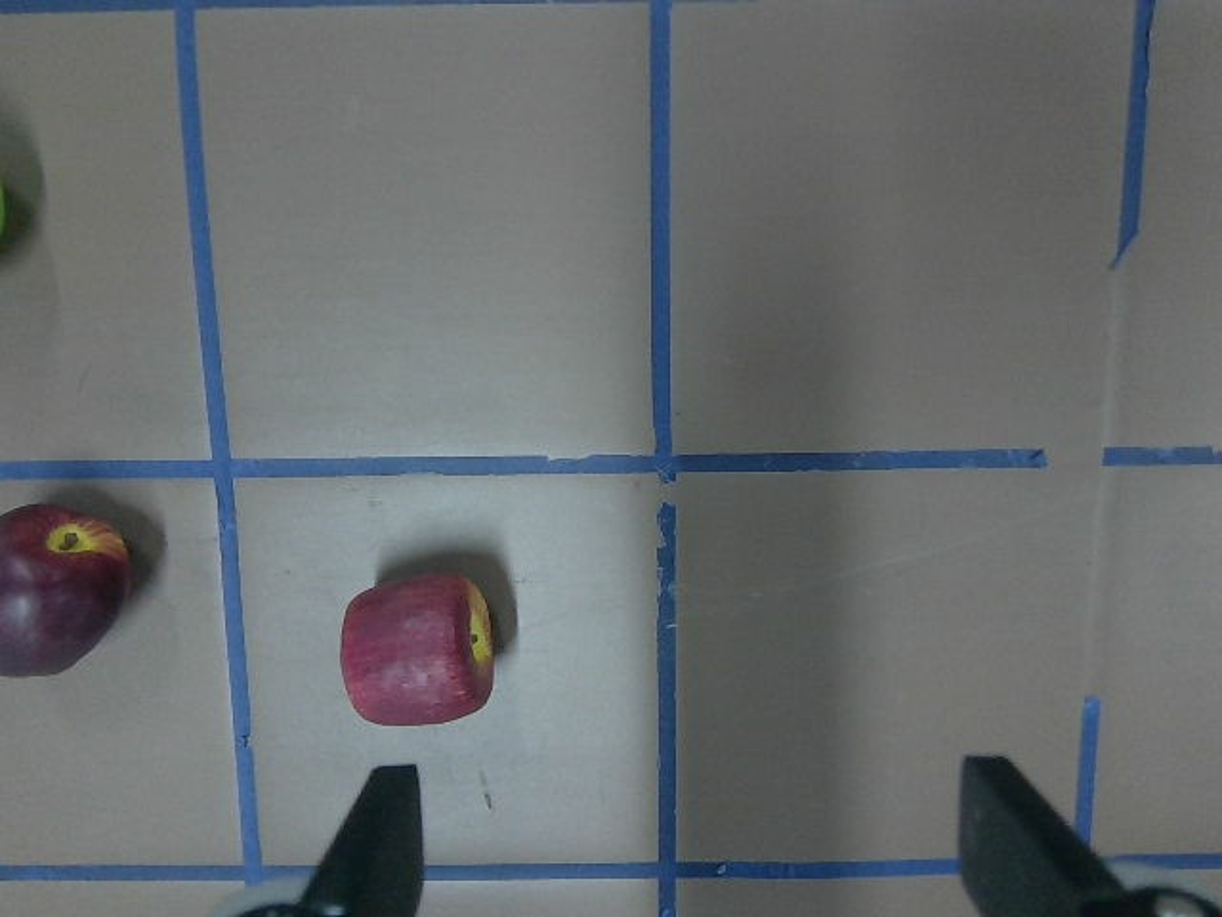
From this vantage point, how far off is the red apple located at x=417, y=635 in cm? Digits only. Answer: 42.6
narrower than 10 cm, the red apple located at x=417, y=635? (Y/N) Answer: Y.
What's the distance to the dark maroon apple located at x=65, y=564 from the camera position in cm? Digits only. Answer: 43.7
